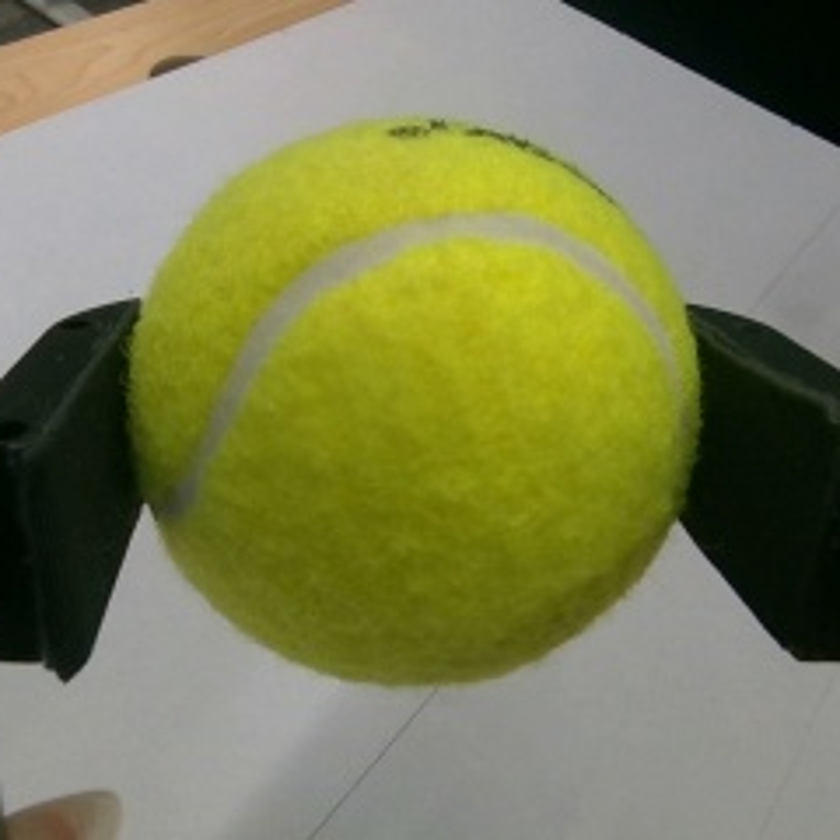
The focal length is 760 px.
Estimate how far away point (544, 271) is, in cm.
6.2
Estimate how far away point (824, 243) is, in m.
0.397
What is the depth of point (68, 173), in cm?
33.9
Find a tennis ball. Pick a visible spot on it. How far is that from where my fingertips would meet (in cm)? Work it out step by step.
Where the fingertips would meet: at (387, 387), depth: about 10.8 cm
Tennis ball: at (418, 376), depth: about 5.9 cm
Forward = object depth - fingertip depth = 5.9 - 10.8 = -4.9 cm
Right of the fingertips: about 0.0 cm
Down from the fingertips: about 0.1 cm
Total distance = sqrt(forward^2 + right^2 + down^2) = sqrt((-4.9)^2 + 0.0^2 + 0.1^2) = 4.9 cm
